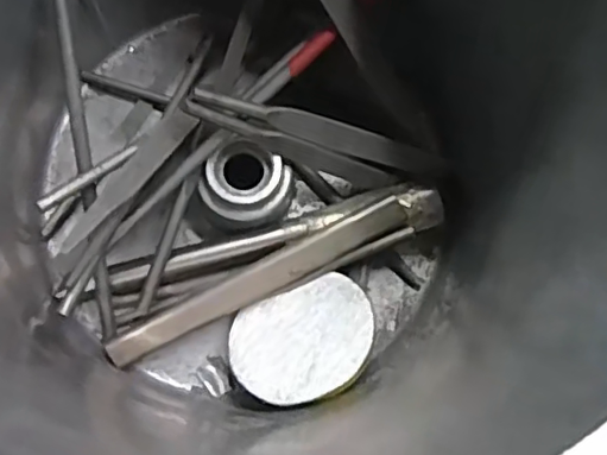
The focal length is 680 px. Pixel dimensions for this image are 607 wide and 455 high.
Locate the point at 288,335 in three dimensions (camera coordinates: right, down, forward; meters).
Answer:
(-0.005, 0.035, 0.228)

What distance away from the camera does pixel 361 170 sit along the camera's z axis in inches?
9.55

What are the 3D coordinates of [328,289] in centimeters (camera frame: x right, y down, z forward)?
(0.8, 2.1, 23.6)

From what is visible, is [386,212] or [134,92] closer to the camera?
[386,212]

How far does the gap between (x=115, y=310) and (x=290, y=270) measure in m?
0.065

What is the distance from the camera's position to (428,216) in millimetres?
242

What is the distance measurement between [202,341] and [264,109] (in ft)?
0.287

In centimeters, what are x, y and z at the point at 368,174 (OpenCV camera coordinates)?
(2.3, -1.9, 24.4)

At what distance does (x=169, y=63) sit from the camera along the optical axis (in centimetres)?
26.7

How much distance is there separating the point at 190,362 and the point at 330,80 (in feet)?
0.396

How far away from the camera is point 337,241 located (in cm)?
23.5

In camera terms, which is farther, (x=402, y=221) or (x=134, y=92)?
(x=134, y=92)

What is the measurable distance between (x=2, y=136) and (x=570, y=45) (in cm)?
17.6

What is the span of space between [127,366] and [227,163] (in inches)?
3.07

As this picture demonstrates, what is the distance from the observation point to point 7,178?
22.5cm

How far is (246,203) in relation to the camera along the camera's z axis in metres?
0.231

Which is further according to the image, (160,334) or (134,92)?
(134,92)

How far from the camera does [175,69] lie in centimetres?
26.6

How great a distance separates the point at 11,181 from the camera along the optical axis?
0.228m

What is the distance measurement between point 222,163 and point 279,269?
4.1cm

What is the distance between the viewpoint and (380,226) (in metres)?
0.236
